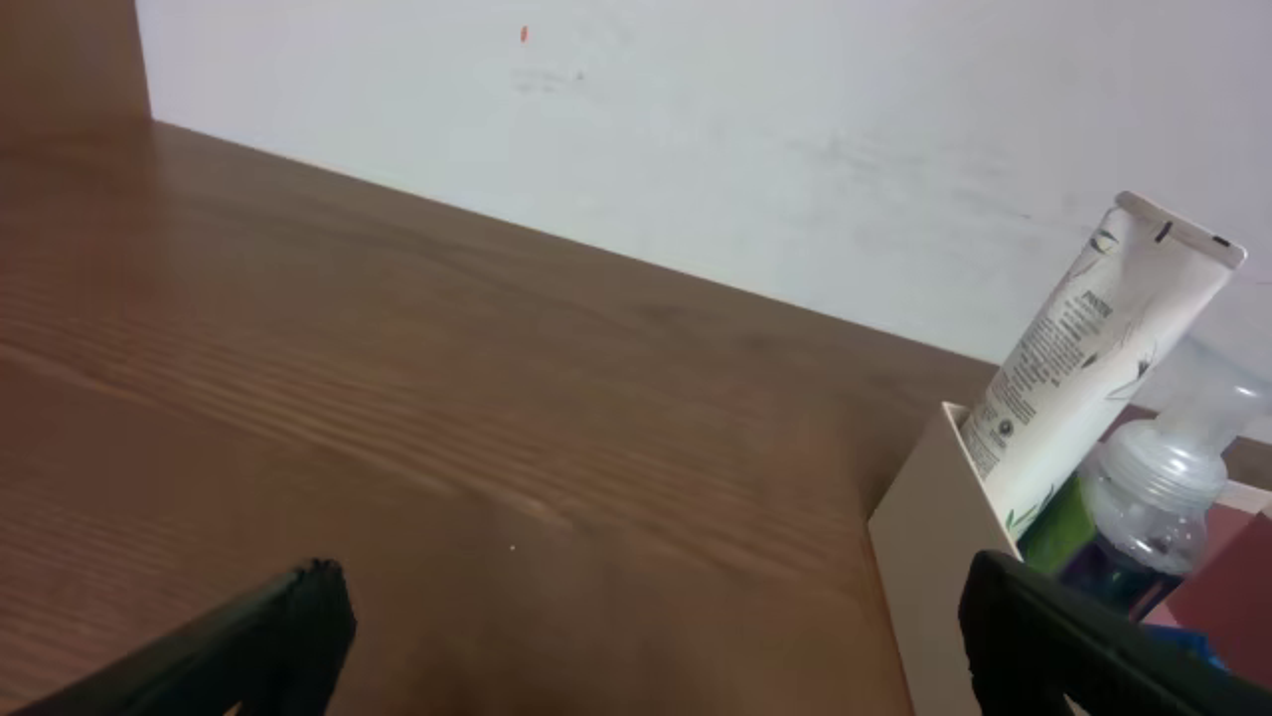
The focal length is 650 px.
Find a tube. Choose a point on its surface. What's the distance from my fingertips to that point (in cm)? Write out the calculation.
Where the fingertips would meet: pixel (633, 587), depth ≈ 9.5 cm
Tube: pixel (1149, 269), depth ≈ 24.8 cm
Forward = object depth − fingertip depth = 24.8 − 9.5 = 15.3 cm
Right of the fingertips ≈ 19.9 cm
Down from the fingertips ≈ -6.9 cm
Distance = √(forward² + right² + down²) = √(15.3² + 19.9² + (-6.9)²) = 26.0 cm
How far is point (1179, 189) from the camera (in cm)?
51.7
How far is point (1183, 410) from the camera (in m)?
0.258
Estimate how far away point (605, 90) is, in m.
0.539
